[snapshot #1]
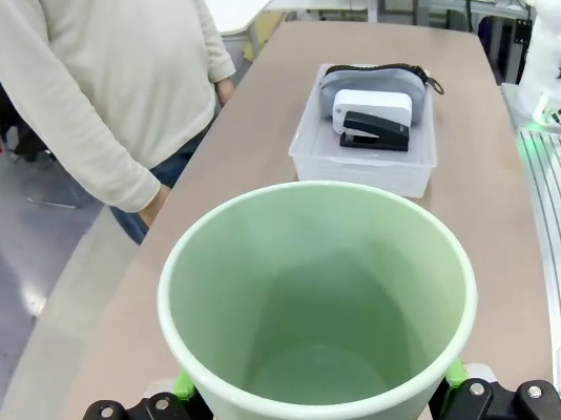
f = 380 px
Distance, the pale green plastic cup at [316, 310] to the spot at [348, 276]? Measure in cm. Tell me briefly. 2.2 cm or so.
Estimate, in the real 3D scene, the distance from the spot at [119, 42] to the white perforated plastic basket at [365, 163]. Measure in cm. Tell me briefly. 43.9 cm or so.
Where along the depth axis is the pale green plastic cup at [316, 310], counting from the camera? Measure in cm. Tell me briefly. I'd estimate 14.9 cm.
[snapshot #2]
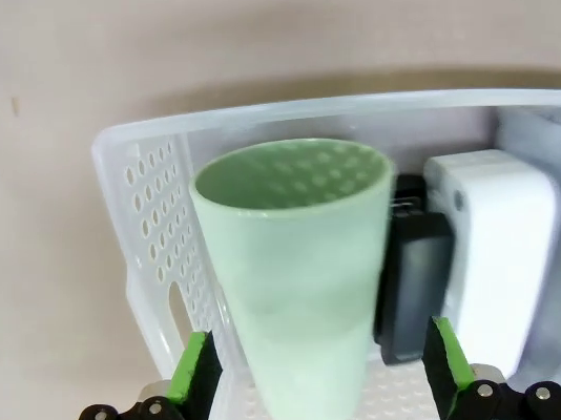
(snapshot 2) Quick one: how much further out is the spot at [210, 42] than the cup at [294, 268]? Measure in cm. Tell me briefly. 4.8 cm farther.
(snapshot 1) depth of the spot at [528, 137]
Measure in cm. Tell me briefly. Somewhere near 84.1 cm.
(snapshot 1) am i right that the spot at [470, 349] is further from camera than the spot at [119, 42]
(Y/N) N
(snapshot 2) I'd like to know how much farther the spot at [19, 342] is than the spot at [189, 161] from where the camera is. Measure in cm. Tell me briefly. 5.9 cm, approximately.
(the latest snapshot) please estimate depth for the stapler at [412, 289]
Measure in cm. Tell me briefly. Approximately 17.5 cm.
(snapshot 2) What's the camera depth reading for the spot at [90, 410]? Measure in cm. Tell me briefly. About 9.0 cm from the camera.
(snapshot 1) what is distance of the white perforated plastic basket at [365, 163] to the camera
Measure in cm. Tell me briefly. Roughly 52.1 cm.
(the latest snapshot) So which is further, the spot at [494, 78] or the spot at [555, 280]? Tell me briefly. Farther: the spot at [494, 78]
